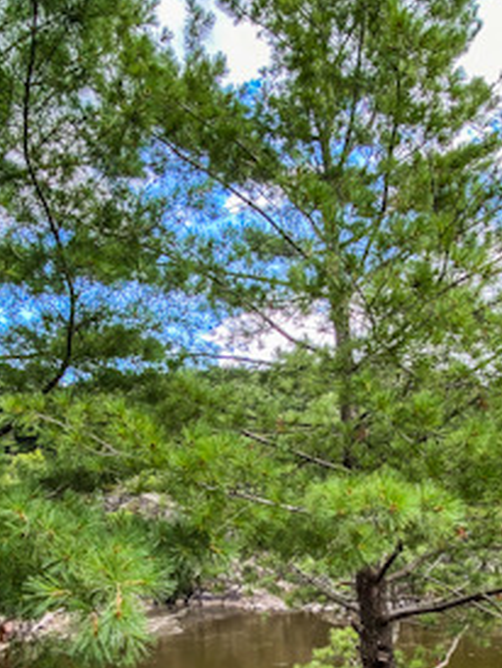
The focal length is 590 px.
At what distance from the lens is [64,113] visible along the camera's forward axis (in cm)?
434

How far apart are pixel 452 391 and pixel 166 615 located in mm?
20126

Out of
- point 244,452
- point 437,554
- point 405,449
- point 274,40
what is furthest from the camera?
point 274,40

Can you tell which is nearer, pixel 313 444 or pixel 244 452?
pixel 244 452

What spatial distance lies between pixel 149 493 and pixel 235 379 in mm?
2030

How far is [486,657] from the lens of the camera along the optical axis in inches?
536

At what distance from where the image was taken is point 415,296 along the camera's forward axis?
423 cm

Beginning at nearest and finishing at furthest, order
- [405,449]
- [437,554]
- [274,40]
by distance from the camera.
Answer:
1. [405,449]
2. [437,554]
3. [274,40]

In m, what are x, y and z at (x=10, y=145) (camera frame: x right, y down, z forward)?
(-1.55, -1.12, 4.24)

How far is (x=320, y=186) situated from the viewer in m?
4.46

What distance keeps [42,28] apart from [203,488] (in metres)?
2.75

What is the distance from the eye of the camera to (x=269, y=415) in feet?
16.3

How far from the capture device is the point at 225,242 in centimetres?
522

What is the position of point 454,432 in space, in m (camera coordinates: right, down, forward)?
(1.37, 0.70, 3.97)

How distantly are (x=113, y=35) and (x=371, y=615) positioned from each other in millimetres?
4849

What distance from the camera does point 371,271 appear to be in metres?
4.60

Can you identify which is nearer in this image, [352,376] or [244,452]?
[244,452]

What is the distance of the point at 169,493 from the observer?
129 inches

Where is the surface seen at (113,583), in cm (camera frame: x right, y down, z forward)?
(-52, 95, 207)

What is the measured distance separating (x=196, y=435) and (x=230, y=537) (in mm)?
739

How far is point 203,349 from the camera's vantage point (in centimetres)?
539

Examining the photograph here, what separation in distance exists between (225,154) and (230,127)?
0.22 metres

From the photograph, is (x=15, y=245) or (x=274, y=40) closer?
(x=15, y=245)
